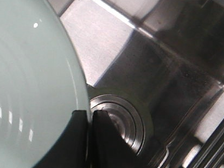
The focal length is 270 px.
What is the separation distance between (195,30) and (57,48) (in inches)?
12.42

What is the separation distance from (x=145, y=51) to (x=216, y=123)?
0.148m

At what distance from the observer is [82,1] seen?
0.467 m

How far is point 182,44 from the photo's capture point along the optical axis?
46.4 centimetres

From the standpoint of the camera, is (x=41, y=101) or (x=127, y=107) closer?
(x=41, y=101)

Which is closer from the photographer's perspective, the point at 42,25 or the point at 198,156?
the point at 42,25

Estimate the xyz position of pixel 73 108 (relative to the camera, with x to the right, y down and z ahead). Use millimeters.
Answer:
(-21, 13, 142)

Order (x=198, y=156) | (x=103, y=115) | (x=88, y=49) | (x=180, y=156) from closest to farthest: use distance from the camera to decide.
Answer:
(x=103, y=115) < (x=198, y=156) < (x=180, y=156) < (x=88, y=49)

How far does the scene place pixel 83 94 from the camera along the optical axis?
0.443 feet

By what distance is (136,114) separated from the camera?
1.413ft

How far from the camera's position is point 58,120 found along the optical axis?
14.6cm

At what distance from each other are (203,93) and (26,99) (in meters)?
0.334

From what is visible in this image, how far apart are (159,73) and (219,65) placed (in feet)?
0.318

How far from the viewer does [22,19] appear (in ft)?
0.466

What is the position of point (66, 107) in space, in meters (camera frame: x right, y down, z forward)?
(-0.024, 0.012, 0.143)

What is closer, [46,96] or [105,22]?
[46,96]

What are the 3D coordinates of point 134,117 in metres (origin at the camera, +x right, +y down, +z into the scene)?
(0.036, 0.052, 0.430)

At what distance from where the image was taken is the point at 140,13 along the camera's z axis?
0.454 meters

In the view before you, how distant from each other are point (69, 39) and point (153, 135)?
1.031 feet

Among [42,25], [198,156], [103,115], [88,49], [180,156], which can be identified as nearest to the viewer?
[103,115]

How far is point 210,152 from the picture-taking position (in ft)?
0.808

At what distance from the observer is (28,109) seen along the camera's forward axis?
0.150 metres
